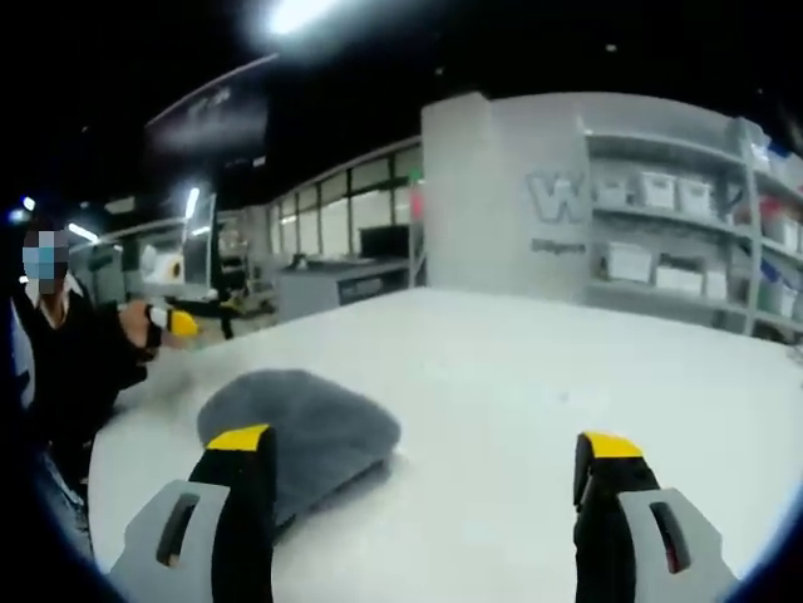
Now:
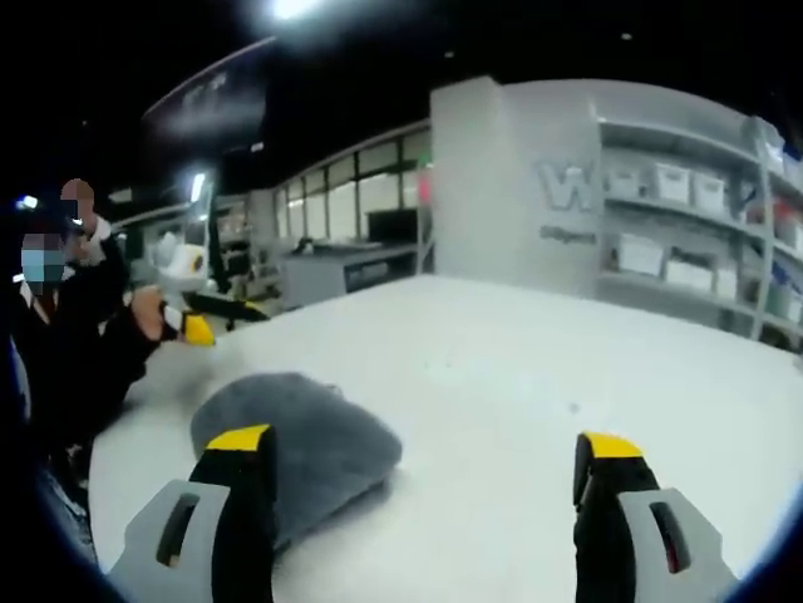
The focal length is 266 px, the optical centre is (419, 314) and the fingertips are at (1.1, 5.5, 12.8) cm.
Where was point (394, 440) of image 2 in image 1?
[394, 422]
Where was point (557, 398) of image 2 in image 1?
[550, 395]
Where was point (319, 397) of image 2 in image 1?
[323, 389]
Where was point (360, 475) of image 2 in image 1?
[363, 452]
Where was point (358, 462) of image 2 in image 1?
[361, 439]
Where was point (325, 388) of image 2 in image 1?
[328, 382]
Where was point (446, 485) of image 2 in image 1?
[442, 468]
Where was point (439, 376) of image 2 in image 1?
[435, 377]
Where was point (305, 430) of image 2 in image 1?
[311, 415]
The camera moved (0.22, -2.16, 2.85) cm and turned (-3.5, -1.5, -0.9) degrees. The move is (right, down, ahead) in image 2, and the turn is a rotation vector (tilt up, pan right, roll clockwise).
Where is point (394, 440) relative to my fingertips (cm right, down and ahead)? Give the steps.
Same point in image 1: (394, 422)
Lens distortion: too large to triangulate
Depth: about 20.0 cm
Right of the camera: about -2.1 cm
Down from the camera: about 10.3 cm
From the fingertips = (right, down, depth) - fingertips = (-2.1, 10.3, 20.0) - (1.1, 5.5, 12.8) = (-3.2, 4.8, 7.2) cm
Between the fingers? no
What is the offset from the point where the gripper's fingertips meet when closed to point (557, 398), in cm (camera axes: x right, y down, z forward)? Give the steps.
Same point in image 1: (550, 395)
Lens distortion: too large to triangulate
Depth: about 31.0 cm
Right of the camera: about 18.5 cm
Down from the camera: about 11.3 cm
From the fingertips = (right, down, depth) - fingertips = (18.5, 11.3, 31.0) - (1.1, 5.5, 12.8) = (17.4, 5.8, 18.2) cm
Between the fingers? no
